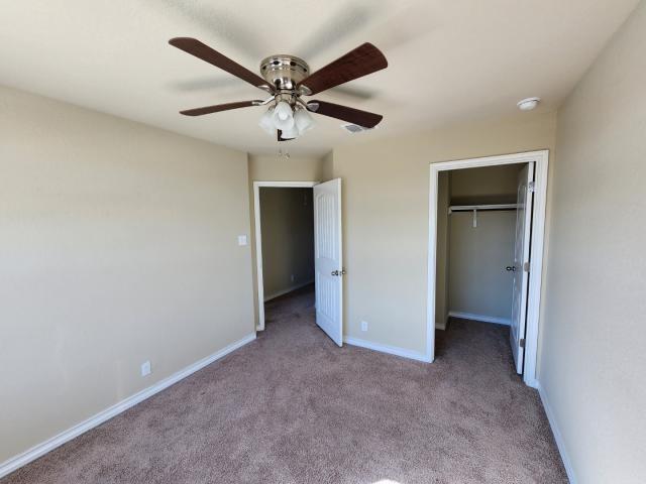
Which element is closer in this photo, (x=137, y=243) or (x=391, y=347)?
(x=137, y=243)

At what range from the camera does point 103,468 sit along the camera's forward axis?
1.78 meters

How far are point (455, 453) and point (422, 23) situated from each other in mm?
2429

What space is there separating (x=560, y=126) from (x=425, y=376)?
2.37 meters

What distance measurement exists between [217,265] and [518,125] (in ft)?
10.2

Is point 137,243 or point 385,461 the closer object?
point 385,461

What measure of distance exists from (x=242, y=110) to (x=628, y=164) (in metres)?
2.17

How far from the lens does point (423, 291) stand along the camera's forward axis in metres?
2.89

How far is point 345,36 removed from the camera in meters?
1.26

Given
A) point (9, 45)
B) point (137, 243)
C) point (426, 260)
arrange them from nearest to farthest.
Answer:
point (9, 45) → point (137, 243) → point (426, 260)

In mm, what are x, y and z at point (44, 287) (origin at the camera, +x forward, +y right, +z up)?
(1856, -1826, -302)

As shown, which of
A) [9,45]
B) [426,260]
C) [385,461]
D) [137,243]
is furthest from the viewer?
[426,260]

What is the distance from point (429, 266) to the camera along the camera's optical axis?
2.82m

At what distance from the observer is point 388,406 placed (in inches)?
90.7

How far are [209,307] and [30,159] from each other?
183 cm

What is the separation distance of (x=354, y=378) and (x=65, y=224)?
2.62 m

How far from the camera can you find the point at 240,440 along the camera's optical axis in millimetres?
1988

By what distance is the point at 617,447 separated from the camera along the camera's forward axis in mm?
1155

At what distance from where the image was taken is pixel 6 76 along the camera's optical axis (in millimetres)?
1559

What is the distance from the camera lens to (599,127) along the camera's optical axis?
1452 mm

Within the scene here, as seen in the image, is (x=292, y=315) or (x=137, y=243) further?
(x=292, y=315)

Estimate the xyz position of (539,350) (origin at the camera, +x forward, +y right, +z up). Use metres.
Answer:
(2.43, 1.86, -0.93)

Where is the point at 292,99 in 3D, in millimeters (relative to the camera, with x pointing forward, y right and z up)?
(1405, -153, 710)
